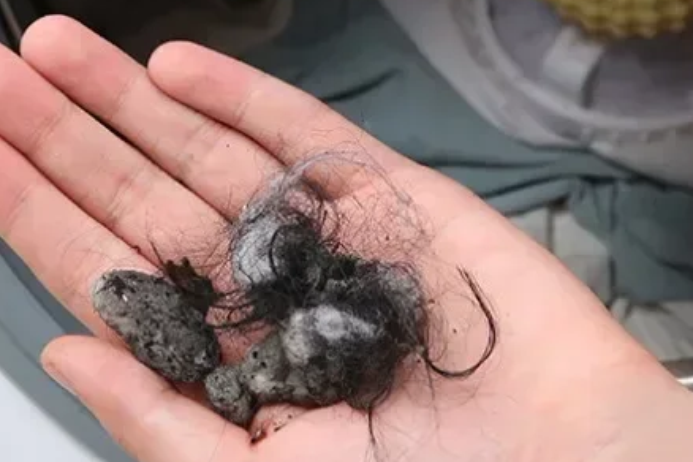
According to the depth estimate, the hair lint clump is 456 mm from the camera.
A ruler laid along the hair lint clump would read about 91 mm.
